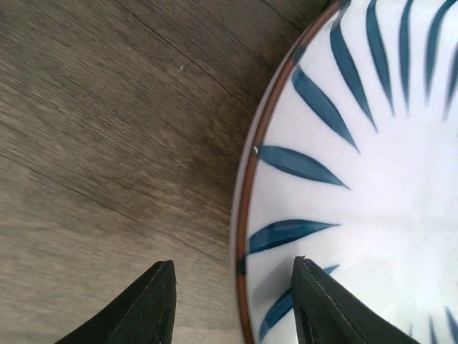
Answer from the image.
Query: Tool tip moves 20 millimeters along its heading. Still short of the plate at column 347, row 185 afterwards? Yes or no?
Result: yes
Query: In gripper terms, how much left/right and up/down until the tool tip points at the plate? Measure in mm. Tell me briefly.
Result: About 53 millimeters right and 11 millimeters up.
